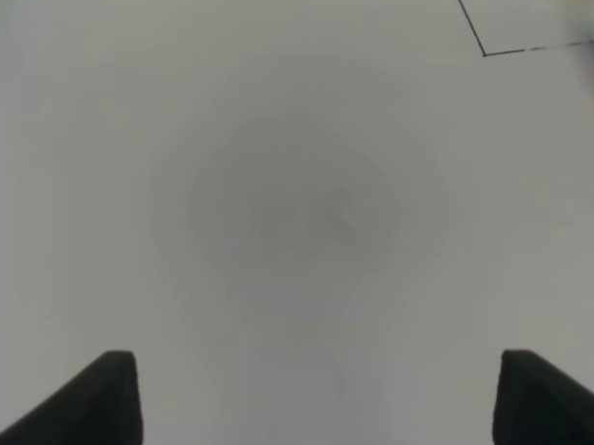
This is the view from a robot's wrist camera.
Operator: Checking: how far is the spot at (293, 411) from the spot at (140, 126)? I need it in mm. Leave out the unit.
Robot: 171
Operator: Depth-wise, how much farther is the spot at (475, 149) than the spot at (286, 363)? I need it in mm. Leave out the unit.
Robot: 58
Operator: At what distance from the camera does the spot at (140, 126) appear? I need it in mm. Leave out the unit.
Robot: 316
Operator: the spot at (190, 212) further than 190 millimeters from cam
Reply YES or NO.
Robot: YES
